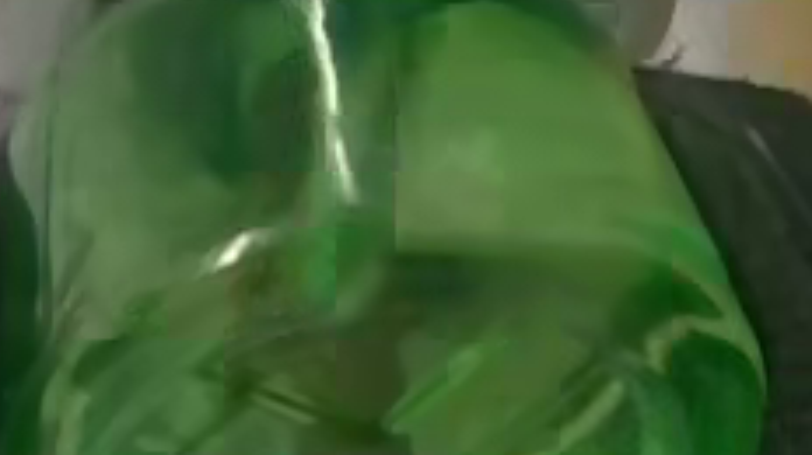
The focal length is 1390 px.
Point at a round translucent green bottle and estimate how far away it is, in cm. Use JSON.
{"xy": [383, 372], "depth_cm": 7.8}
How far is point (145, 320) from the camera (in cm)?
7.2
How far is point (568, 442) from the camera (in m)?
0.081
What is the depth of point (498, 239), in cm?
7.1
